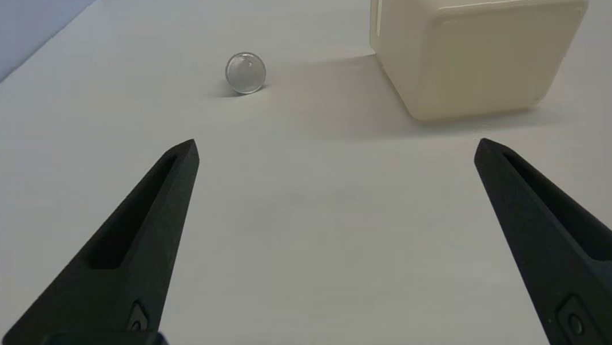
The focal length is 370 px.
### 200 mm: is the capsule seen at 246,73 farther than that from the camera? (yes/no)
Yes

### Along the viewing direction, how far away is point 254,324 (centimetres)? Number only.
18.1

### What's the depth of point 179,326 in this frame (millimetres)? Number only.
184

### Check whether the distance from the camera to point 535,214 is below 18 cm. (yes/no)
Yes

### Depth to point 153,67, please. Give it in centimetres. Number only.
39.4

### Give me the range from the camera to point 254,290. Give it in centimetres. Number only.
19.5

